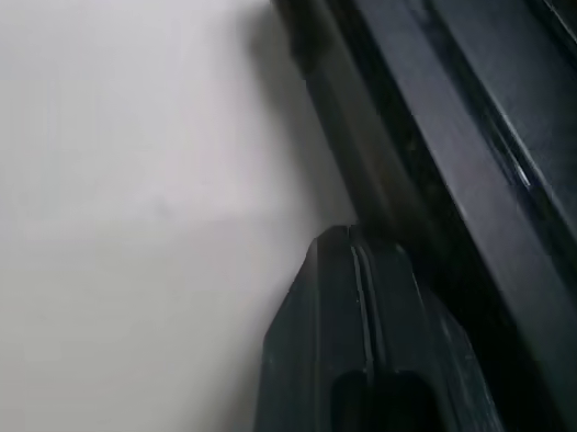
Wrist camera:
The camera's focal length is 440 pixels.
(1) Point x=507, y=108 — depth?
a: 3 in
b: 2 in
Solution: a
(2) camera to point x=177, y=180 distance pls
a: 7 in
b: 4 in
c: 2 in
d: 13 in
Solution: b
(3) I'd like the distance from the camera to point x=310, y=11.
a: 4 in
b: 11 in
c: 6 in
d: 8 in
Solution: a
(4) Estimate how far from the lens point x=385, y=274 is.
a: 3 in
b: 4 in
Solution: a
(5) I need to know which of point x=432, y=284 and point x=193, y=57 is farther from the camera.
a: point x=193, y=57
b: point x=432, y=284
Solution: a
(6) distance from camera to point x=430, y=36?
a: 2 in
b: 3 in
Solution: b
